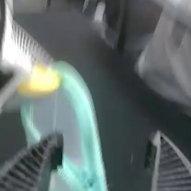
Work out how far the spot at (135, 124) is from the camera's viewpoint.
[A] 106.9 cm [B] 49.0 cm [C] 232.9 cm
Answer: B
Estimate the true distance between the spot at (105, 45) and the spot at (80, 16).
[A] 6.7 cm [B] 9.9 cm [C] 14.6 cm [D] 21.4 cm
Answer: C
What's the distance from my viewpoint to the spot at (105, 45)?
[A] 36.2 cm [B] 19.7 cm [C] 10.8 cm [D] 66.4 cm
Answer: D
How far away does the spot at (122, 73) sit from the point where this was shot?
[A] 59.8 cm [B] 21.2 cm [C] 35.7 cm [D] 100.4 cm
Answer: A
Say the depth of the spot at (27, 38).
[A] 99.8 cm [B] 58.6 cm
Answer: B
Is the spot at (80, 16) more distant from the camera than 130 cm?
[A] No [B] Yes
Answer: A
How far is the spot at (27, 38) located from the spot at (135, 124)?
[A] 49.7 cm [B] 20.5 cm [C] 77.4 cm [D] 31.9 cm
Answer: D
